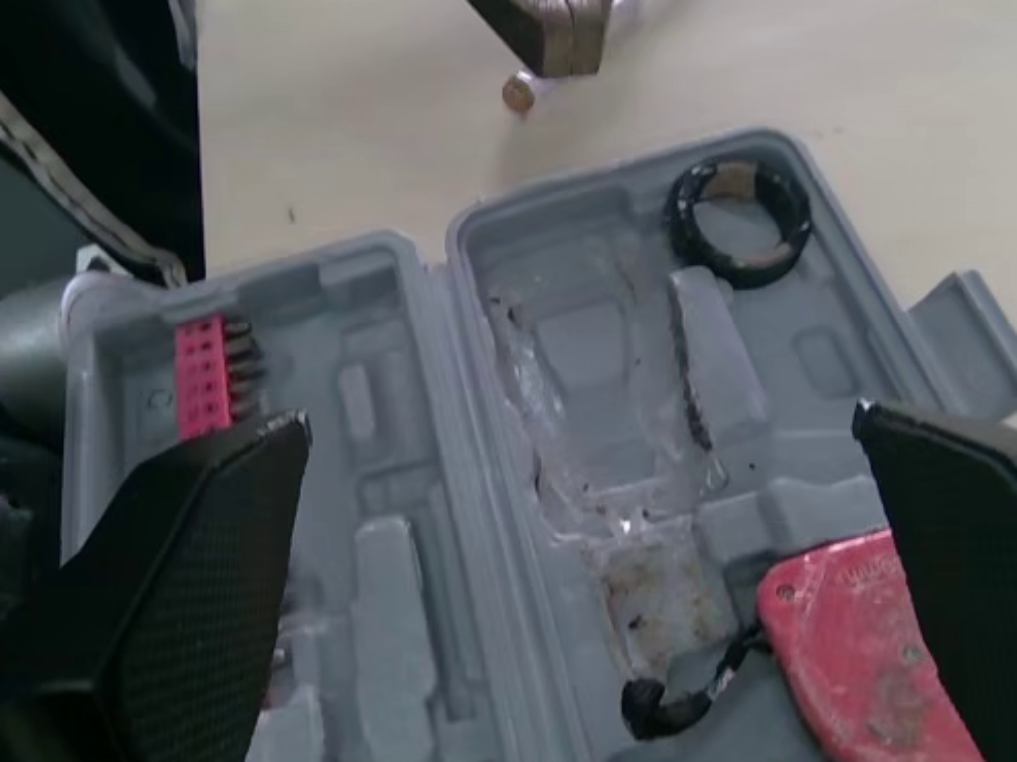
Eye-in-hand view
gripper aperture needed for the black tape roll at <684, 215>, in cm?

That'd be about 4.6 centimeters.

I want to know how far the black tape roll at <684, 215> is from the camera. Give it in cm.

Estimated at 25.9 centimeters.

